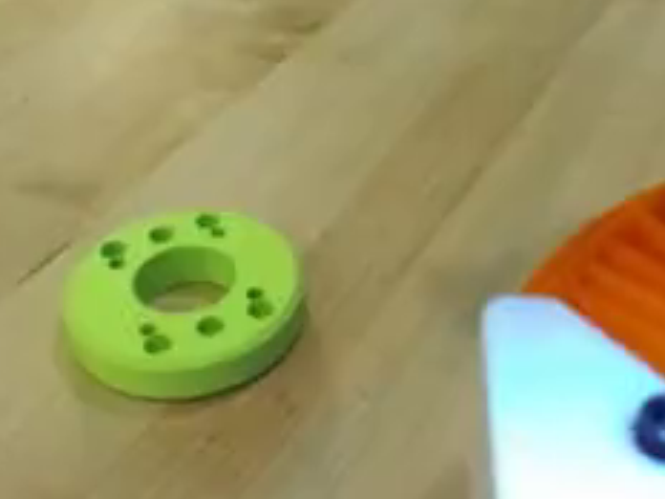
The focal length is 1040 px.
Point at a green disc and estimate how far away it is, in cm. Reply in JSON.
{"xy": [164, 342], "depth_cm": 37.0}
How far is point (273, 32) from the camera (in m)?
0.592
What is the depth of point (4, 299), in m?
0.410
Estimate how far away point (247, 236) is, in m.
0.413
